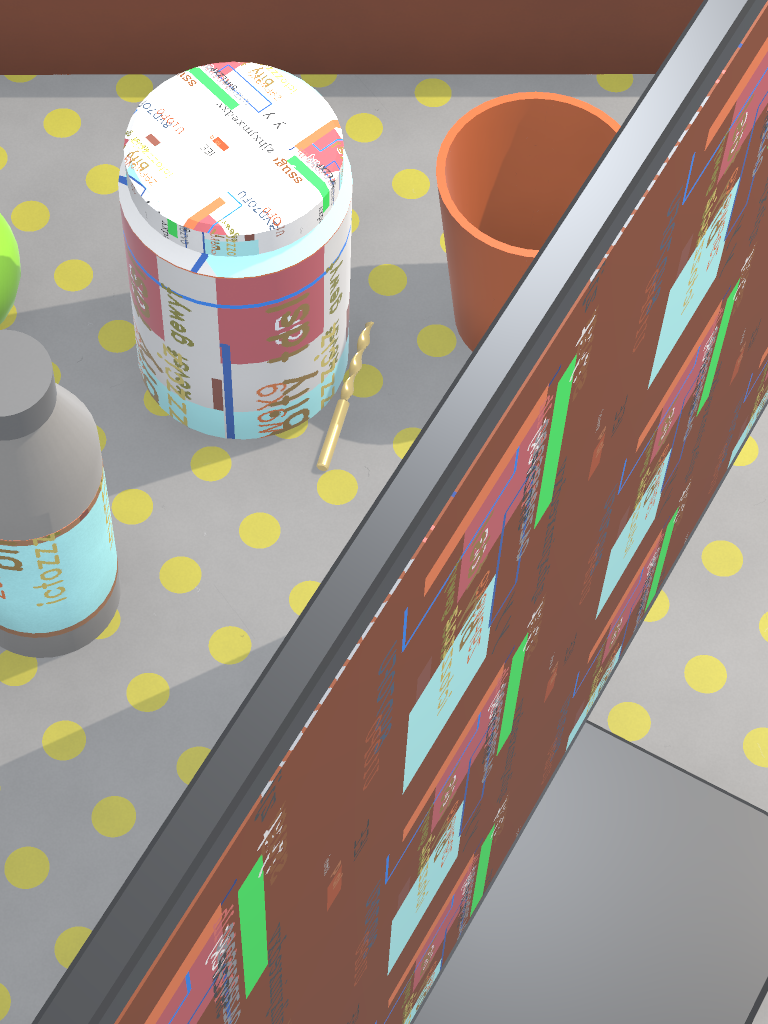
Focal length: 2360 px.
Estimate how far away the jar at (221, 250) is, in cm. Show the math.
Actual size ~ 7.3 cm
Edges: (125, 250), (350, 250)
Apparent size = 350 - 125 = 225 px
Depth = focal length * actual size / apparent size = 2360 * 7.3 / 225 = 76.6 cm
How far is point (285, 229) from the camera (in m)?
0.73
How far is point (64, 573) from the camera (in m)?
0.74
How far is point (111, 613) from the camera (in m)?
0.79
